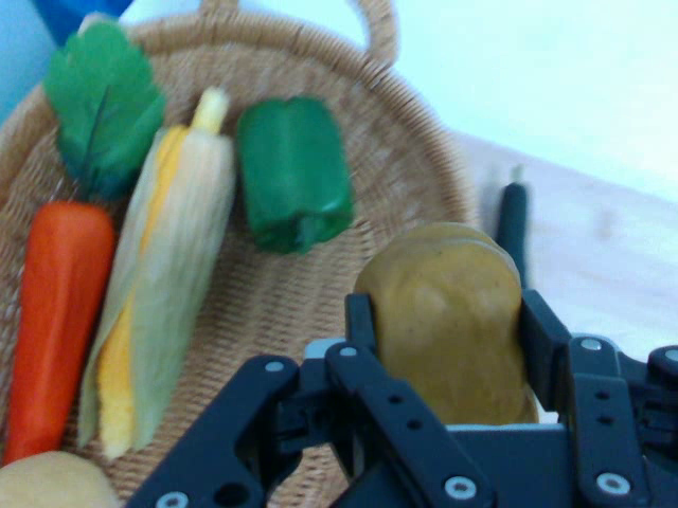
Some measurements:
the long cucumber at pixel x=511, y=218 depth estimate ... 41.1cm
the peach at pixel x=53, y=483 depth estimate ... 31.2cm
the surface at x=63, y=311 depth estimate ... 34.2cm
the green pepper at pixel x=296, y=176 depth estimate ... 35.1cm
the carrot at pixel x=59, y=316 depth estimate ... 34.1cm
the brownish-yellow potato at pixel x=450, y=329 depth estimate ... 17.2cm
